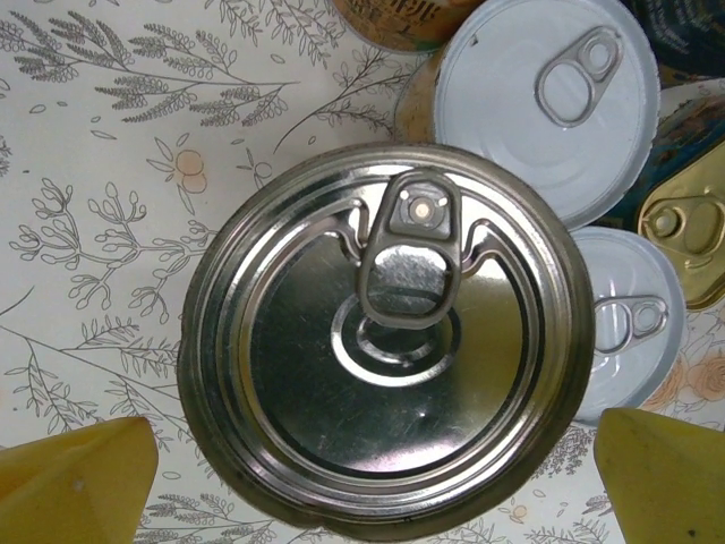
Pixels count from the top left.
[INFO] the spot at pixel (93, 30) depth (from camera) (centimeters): 16.4
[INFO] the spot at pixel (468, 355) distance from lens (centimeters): 9.2
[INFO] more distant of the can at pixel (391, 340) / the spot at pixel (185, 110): spot at pixel (185, 110)
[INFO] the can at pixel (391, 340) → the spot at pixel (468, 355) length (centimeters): 1.7
